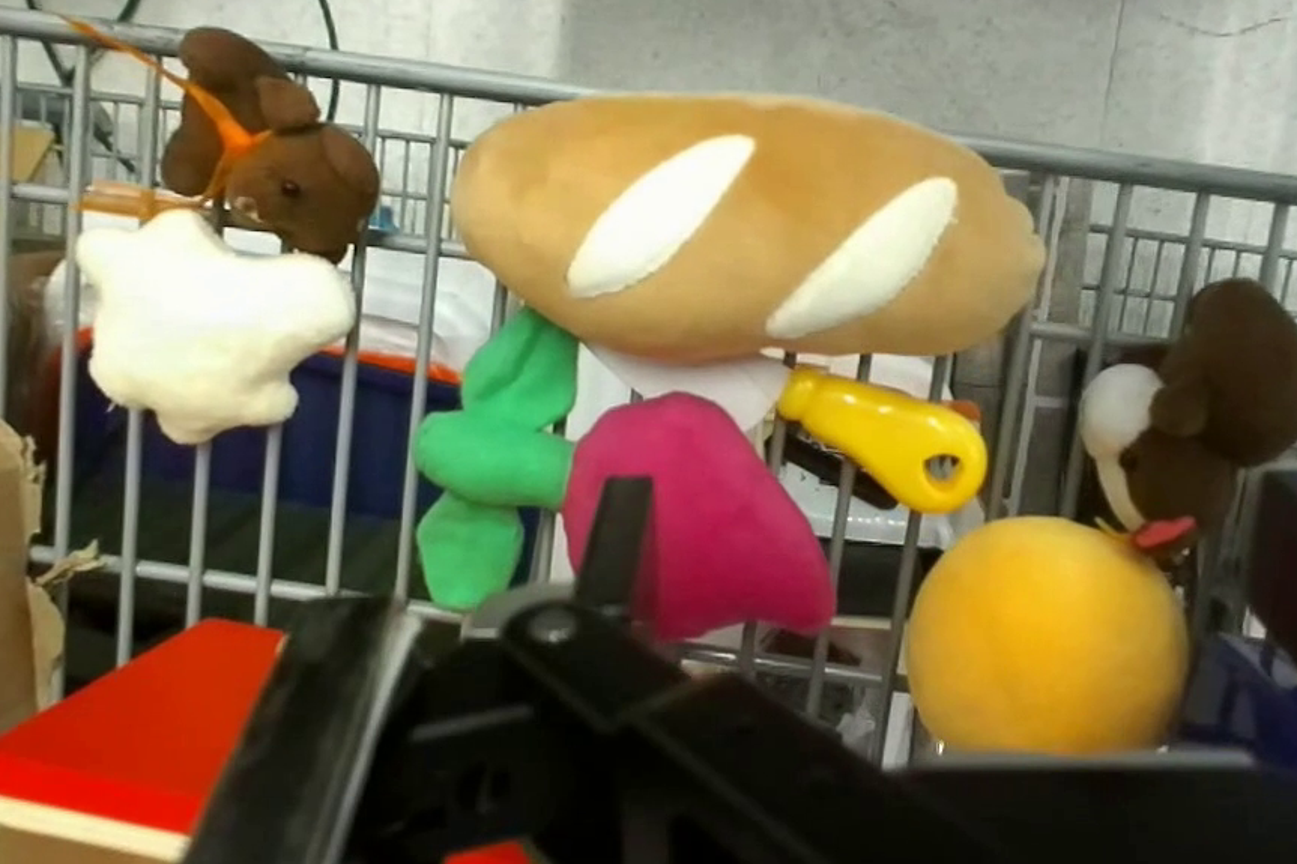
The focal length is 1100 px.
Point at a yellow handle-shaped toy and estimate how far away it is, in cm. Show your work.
Position in the image: (888, 436)
Opposite edges: (784, 386), (982, 484)
Size in the image = √((982 − 784)² + (484 − 386)²) = 221 px
Actual size ≈ 5.7 cm
Distance from the camera = focal length × actual size ÷ size in the image = 1100 × 5.7 ÷ 221 = 28.4 cm
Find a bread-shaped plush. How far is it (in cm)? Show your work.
Position in the image: (749, 227)
Opposite edges: (454, 228), (1034, 228)
Size in the image = 1034 − 454 = 580 px
Actual size ≈ 13.8 cm
Distance from the camera = focal length × actual size ÷ size in the image = 1100 × 13.8 ÷ 580 = 26.2 cm
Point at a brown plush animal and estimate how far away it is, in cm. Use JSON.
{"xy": [1237, 376], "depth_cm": 25.3}
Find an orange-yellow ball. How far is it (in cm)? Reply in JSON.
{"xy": [1048, 639], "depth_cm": 25.1}
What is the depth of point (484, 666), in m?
0.12
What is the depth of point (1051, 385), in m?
0.30
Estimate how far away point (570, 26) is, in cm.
98.7
